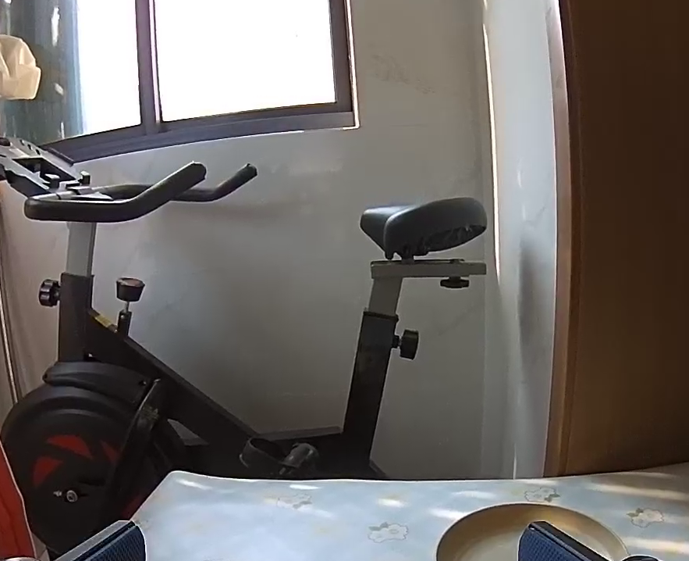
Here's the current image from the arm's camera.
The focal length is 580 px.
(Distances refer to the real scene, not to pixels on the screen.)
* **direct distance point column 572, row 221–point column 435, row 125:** 0.63 meters
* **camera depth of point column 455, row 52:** 1.20 meters
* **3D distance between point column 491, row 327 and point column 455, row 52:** 0.61 meters
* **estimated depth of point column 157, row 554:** 0.57 meters
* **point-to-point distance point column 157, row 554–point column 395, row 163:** 0.94 meters
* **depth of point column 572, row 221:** 0.67 meters
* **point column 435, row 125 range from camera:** 1.24 meters
